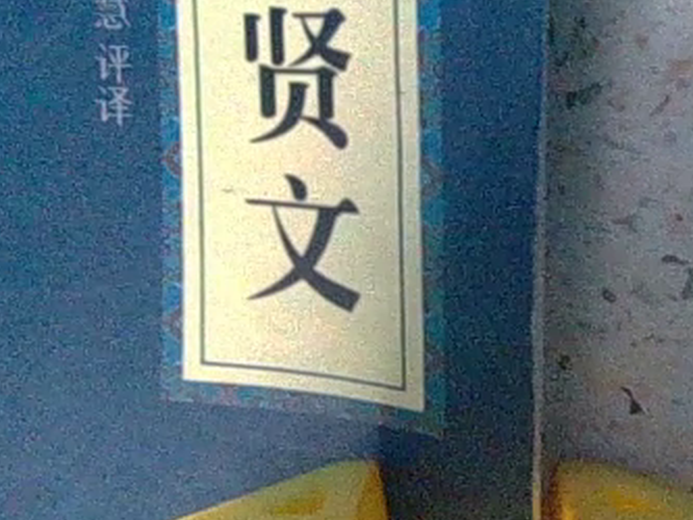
Operator: Give me the depth of pixel <277, 516>. Give it in centimetres.
Robot: 7.9 centimetres.
Operator: Need to know if pixel <648, 67> is further from the camera than pixel <86, 231>. Answer yes or no.
Robot: No.
Operator: how far between pixel <648, 67> and pixel <527, 512>
Give it in centimetres.
Robot: 4.8 centimetres.
Operator: Compute the depth of pixel <192, 36> in camera coordinates. Give it in centimetres.
Robot: 9.1 centimetres.
